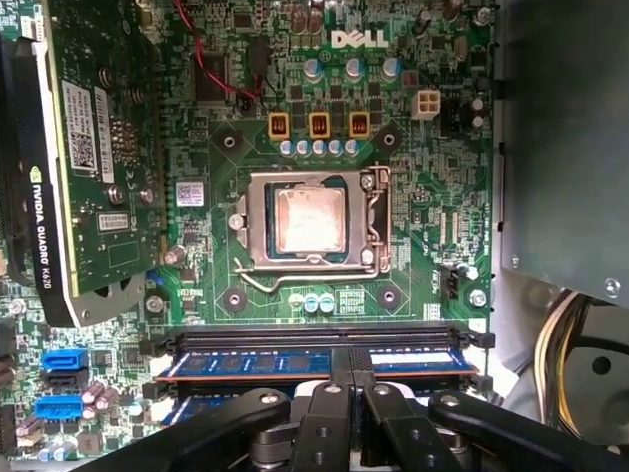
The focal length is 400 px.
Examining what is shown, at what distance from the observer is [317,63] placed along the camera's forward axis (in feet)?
0.586

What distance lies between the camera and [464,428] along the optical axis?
98 mm

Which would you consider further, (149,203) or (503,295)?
(503,295)

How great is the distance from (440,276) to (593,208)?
74 mm

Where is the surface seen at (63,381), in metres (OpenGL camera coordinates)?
(-0.122, -0.071, -0.190)

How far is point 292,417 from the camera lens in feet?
0.362

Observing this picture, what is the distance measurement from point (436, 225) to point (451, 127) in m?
0.046

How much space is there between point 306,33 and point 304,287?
0.391ft

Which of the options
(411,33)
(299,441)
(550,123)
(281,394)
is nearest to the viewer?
(299,441)

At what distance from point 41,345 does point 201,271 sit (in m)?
0.089

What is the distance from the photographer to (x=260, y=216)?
185 millimetres

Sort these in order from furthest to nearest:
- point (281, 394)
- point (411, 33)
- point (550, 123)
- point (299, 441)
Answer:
point (411, 33)
point (550, 123)
point (281, 394)
point (299, 441)

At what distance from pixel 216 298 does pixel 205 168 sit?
2.47 inches

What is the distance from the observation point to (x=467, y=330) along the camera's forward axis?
7.30 inches

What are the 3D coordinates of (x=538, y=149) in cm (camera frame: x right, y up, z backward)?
(9.5, 3.7, -16.7)

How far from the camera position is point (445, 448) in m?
0.082

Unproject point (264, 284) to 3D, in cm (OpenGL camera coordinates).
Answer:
(-2.4, -2.3, -19.1)

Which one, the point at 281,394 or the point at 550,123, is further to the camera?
the point at 550,123

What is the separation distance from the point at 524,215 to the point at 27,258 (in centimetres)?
23.5

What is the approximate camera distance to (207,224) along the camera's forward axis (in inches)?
7.47

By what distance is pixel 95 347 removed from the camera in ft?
0.637

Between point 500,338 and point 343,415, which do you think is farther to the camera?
point 500,338

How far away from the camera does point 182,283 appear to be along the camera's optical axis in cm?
19.2
